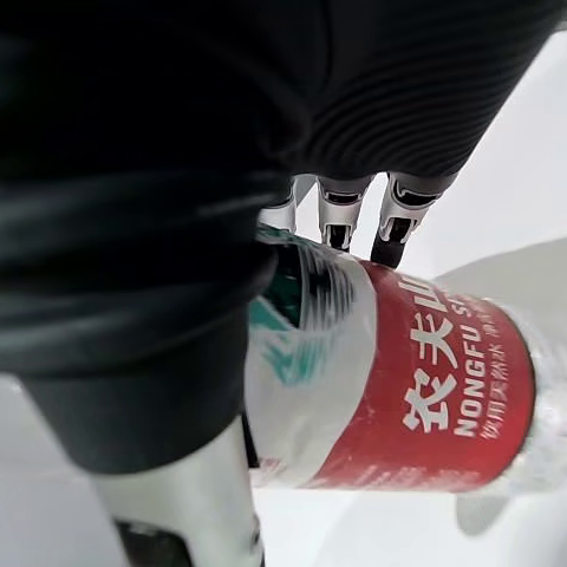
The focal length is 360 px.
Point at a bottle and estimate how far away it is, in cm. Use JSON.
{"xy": [391, 383], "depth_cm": 8.5}
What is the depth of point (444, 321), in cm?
9.8
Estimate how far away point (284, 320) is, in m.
0.075
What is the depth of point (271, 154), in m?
0.053
